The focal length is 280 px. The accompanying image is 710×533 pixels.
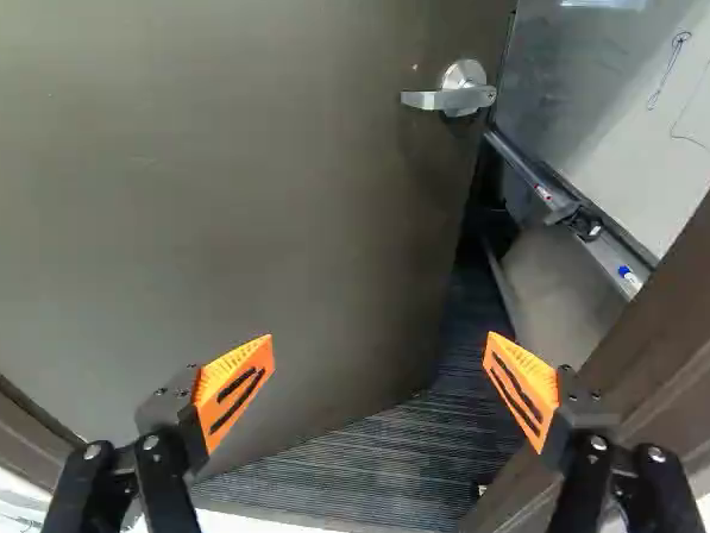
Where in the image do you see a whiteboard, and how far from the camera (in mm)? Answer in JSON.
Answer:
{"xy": [659, 98], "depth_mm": 566}

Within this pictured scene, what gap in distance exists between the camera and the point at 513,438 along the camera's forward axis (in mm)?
950

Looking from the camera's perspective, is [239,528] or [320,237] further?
[239,528]

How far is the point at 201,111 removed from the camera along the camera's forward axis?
15.50 inches

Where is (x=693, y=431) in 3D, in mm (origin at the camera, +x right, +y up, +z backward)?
(281, -136, -202)

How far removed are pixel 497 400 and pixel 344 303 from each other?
0.82m

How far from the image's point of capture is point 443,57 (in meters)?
0.44

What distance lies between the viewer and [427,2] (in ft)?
1.29

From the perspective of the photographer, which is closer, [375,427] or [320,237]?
[320,237]

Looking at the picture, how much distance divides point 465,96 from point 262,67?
11.23 inches

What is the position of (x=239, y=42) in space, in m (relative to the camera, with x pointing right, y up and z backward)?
(-0.141, 0.276, -0.364)

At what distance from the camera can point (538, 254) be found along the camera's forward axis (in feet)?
4.15

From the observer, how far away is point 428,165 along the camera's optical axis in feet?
1.77

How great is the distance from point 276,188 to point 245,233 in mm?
98

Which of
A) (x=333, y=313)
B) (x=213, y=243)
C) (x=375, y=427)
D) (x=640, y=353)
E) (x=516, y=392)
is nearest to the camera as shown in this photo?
(x=516, y=392)

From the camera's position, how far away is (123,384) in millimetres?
609

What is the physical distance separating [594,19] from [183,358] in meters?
1.42

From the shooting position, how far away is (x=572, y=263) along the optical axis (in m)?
1.00
